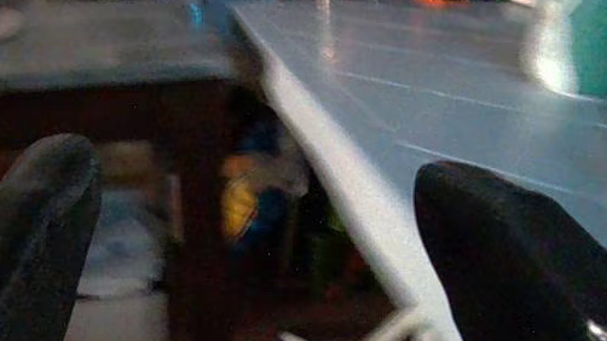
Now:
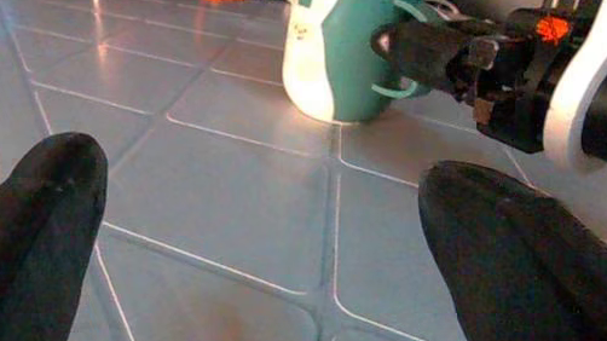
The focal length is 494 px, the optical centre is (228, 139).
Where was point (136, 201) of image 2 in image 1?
[429, 143]
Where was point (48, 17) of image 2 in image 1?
[305, 25]
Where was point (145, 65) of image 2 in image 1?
[398, 59]
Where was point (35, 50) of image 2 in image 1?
[309, 49]
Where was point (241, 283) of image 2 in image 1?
hidden
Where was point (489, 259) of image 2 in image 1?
on the gripper
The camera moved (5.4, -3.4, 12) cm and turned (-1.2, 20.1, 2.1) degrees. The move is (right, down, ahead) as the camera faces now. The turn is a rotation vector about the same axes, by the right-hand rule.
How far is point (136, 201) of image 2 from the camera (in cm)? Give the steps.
Match in image 1: (429, 143)
Lens distortion: small
With the camera's turn undone = (429, 143) rotated by (1.2, -20.1, -2.1) degrees = (245, 129)
Parallax in x = 245 - 136 = 109 px
Pixels from centre = 245 - 228 = 17 px
Depth = (focal length × move right - pixels from centre × move ahead) / parallax = (494 × 5.4 - 17 × 12) / 109 = (2667.6 - 204) / 109 = 2463.6 / 109 = 22.6 cm
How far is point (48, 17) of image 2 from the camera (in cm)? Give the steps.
Match in image 1: (305, 25)
Lens distortion: small
With the camera's turn undone = (305, 25) rotated by (1.2, -20.1, -2.1) degrees = (125, 13)
Parallax in x = 125 - 48 = 77 px
Pixels from centre = 125 - 228 = -103 px
Depth = (focal length × move right - pixels from centre × move ahead) / parallax = (494 × 5.4 - (-103) × 12) / 77 = (2667.6 - (-1236)) / 77 = 3903.6 / 77 = 50.7 cm
